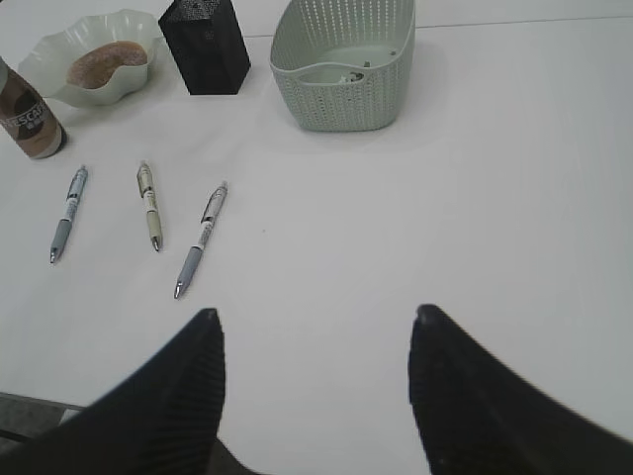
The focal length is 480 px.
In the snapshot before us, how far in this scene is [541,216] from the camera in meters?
0.447

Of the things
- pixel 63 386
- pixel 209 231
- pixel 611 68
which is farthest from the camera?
pixel 611 68

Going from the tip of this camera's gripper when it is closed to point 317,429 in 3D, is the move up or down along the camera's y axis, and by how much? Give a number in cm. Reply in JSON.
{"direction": "down", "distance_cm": 13.1}

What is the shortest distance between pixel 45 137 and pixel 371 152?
418mm

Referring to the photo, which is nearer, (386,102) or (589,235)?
(589,235)

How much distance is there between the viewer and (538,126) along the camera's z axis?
20.56 inches

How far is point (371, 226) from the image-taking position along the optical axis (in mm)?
475

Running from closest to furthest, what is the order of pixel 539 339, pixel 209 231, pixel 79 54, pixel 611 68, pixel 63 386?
pixel 539 339 → pixel 63 386 → pixel 209 231 → pixel 611 68 → pixel 79 54

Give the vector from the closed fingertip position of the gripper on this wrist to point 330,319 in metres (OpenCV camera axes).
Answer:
(0.012, 0.061, 0.296)

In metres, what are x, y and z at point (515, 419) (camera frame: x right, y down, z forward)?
(0.029, 0.029, 0.072)

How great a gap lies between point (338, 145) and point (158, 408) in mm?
499

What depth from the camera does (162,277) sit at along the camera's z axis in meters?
0.481

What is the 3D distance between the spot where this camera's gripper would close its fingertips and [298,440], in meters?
0.276

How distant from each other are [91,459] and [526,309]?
1.267ft

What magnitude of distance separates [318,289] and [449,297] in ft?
0.374

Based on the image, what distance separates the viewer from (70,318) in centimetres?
46.9

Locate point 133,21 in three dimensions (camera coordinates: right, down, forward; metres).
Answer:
(-0.293, -0.312, 0.773)

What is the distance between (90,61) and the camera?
67.3 centimetres

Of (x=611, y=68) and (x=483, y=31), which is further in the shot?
(x=483, y=31)

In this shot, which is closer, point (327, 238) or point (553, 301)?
point (553, 301)

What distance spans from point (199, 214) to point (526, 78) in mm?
411

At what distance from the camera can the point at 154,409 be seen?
76 mm

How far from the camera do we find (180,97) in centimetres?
68.3

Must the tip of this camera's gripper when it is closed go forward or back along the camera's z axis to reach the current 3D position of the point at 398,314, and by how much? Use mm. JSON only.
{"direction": "forward", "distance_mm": 288}

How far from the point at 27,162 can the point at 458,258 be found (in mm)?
562

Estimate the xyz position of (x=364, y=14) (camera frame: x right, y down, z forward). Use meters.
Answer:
(0.061, -0.272, 0.650)

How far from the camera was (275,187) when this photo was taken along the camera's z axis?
534 mm
